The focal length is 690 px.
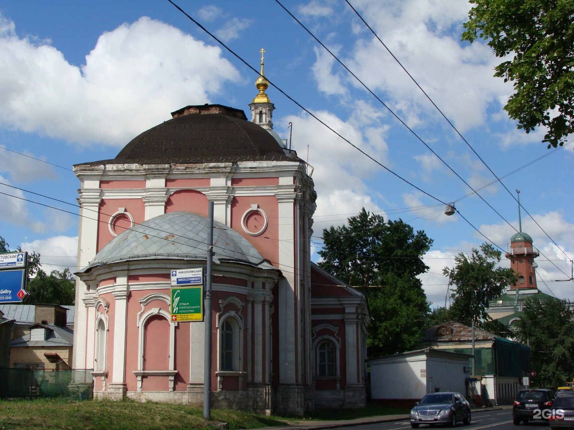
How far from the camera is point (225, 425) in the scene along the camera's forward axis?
66.8ft

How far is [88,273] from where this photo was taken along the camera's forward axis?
1068 inches

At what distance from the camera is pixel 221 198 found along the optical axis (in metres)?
30.2

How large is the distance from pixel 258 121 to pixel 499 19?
40638 millimetres

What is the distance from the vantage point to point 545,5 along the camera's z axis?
45.2ft

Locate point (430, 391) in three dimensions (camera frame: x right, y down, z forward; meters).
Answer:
(7.99, 9.83, 38.28)

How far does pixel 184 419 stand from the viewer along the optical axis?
19.6 meters

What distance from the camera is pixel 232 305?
84.6 feet

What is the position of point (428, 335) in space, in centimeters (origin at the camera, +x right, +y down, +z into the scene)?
(1127, 962, 5491)

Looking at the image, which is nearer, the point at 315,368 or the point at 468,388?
the point at 315,368

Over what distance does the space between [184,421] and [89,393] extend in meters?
7.37

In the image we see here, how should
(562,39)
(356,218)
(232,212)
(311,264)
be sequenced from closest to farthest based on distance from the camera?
1. (562,39)
2. (232,212)
3. (311,264)
4. (356,218)

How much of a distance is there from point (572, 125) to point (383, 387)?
27.5 meters

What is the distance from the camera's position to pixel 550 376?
64.5 metres

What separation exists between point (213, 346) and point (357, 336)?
41.2ft

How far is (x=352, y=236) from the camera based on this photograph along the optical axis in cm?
5869

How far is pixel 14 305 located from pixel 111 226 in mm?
20829

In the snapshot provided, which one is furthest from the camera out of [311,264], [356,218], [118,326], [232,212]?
[356,218]

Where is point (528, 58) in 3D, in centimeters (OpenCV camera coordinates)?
(492, -319, 1405)

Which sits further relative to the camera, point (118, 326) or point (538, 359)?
point (538, 359)

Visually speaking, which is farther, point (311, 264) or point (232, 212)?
point (311, 264)

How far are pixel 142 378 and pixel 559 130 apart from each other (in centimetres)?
1645

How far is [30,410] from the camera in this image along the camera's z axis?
17.3 m
